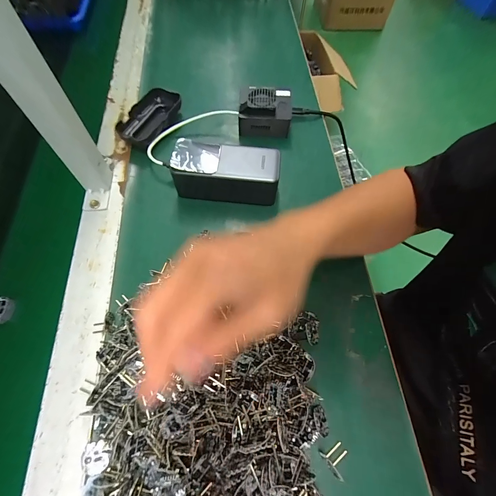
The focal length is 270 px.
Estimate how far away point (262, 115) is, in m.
0.38
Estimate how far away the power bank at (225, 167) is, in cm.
34.7
